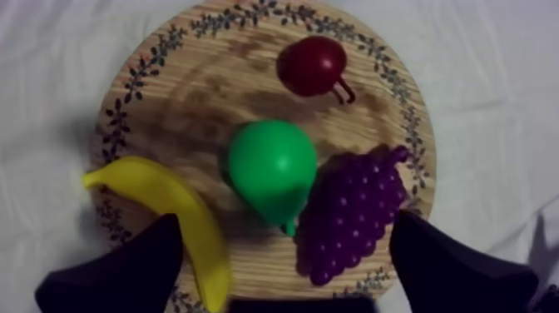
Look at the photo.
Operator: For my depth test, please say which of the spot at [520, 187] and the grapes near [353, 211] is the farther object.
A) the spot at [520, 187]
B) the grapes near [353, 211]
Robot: A
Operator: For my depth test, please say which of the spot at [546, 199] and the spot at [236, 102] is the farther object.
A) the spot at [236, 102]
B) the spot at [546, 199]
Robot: B
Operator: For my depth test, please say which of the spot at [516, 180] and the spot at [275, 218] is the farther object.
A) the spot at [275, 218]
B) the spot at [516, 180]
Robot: B
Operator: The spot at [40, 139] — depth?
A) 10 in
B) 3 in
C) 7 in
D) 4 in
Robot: A
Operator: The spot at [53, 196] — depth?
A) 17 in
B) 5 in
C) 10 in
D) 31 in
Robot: C
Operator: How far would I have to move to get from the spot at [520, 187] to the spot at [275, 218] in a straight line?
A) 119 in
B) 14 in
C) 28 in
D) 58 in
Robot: B
